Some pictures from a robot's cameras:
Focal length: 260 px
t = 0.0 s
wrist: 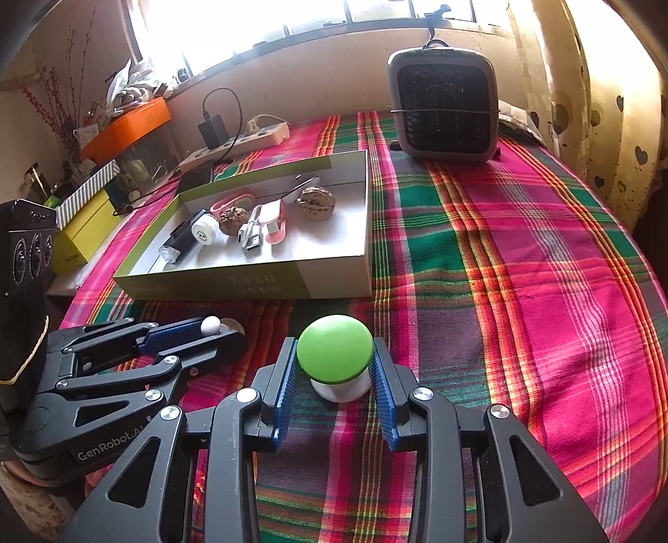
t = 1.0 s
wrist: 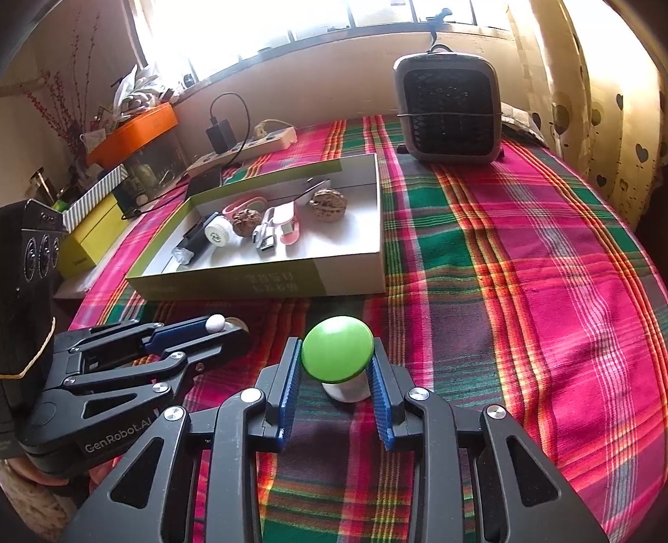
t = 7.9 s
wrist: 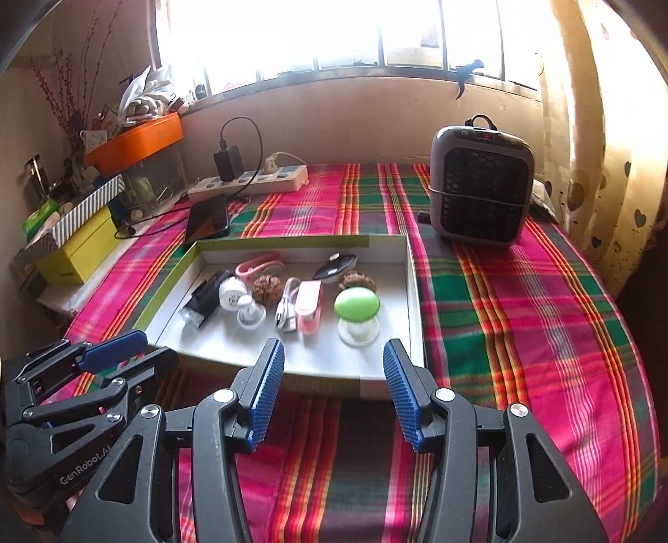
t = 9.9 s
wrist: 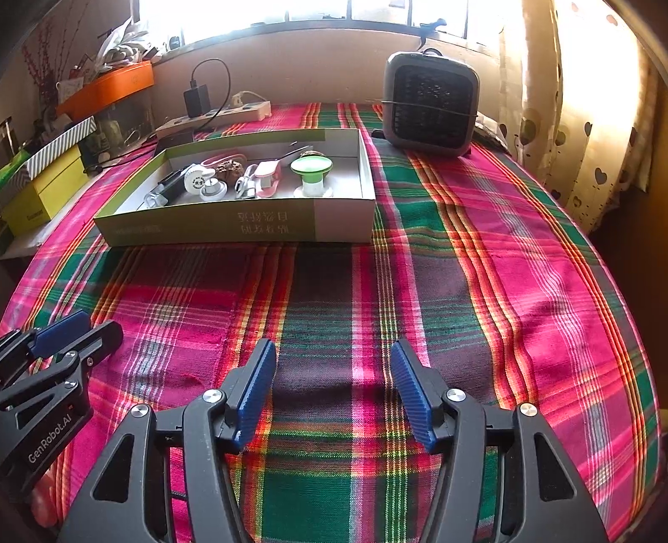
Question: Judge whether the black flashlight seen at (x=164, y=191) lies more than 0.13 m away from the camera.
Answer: Yep.

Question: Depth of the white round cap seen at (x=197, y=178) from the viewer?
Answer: 0.212 m.

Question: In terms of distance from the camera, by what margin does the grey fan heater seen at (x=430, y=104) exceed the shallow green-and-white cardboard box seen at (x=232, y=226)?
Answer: 0.077 m.

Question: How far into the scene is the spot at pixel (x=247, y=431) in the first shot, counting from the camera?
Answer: 0.064 m.

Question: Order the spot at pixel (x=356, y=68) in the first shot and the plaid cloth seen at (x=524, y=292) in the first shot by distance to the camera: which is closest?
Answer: The plaid cloth seen at (x=524, y=292) in the first shot.

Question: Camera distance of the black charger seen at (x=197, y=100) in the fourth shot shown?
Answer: 0.384 m.

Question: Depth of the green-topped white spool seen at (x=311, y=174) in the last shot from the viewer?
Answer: 0.187 m.

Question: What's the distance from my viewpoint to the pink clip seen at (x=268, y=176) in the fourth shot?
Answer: 0.199 m.

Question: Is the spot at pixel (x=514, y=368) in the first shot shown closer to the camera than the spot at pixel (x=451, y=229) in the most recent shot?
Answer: Yep.

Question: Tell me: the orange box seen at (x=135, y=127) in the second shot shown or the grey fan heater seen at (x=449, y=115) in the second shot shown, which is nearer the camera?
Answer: The grey fan heater.

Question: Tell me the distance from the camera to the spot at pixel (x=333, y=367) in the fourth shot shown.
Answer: 0.118 m.

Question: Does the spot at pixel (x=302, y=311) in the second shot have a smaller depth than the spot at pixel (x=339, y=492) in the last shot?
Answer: Nope.

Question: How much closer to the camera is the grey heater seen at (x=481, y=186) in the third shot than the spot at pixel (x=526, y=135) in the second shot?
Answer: 0.064 m.

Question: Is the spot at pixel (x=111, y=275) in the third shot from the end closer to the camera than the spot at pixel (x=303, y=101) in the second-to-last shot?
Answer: Yep.

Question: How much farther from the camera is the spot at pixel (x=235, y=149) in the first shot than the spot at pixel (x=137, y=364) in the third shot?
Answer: 0.327 m.

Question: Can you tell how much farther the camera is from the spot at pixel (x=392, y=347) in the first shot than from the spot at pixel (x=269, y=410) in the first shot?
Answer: 0.060 m.

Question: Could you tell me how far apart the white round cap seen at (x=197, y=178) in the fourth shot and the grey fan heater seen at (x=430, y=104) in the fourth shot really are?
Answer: 0.266 m.

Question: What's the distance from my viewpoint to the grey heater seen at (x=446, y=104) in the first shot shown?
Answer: 0.203 m.

